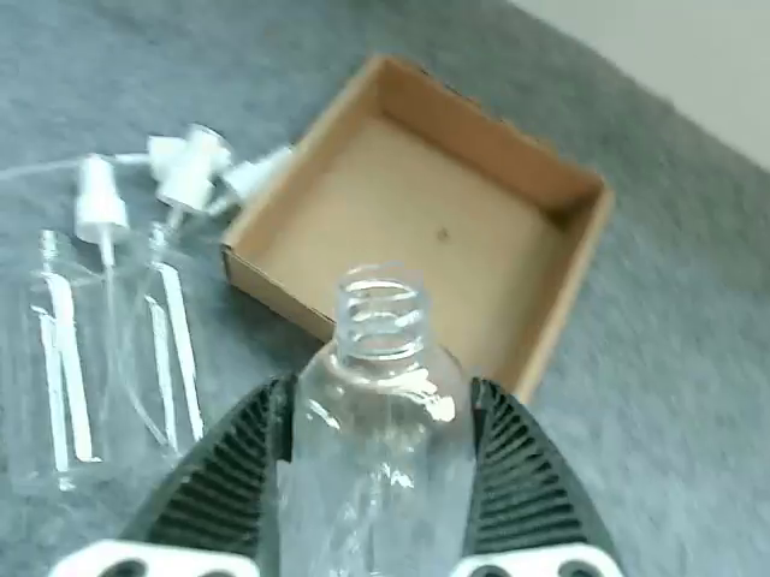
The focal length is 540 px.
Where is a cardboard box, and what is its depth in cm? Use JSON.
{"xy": [404, 174], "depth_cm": 32.6}
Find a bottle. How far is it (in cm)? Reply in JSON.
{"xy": [383, 457], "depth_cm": 12.4}
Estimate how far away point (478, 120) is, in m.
0.313
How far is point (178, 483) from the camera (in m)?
0.089
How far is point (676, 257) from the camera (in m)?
0.347
